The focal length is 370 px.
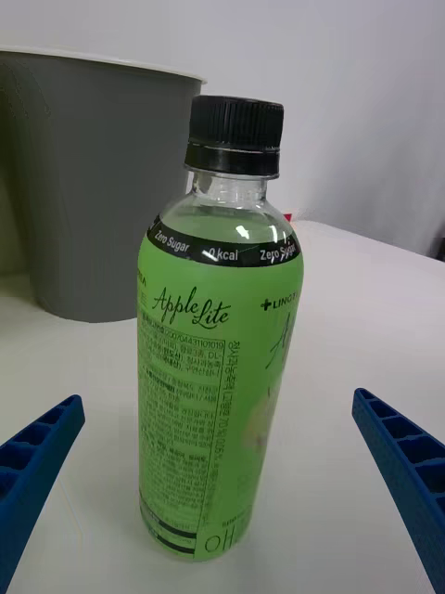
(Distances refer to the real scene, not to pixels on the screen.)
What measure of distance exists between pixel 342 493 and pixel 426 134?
3.688ft

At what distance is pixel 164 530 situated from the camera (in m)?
0.173

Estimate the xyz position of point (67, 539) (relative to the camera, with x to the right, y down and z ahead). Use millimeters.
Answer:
(-78, 122, 183)

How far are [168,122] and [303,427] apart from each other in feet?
0.871

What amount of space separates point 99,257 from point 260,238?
25.5 cm

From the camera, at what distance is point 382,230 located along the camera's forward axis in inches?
42.85

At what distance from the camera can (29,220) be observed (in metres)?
0.334

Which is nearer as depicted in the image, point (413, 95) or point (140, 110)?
point (140, 110)

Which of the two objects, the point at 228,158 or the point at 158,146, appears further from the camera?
the point at 158,146

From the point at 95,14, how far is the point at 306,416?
0.474m

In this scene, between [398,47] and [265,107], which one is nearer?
[265,107]

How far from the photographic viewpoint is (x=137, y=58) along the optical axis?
1.484ft

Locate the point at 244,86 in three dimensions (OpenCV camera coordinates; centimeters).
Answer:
(3.7, -33.7, 57.6)

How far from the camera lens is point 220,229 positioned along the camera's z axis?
11.4cm

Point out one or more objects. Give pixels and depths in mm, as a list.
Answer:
- bottle (218, 343): 120 mm

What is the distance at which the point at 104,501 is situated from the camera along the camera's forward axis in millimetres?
202

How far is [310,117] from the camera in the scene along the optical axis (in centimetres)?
70.4

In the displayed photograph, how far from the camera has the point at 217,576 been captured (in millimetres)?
174
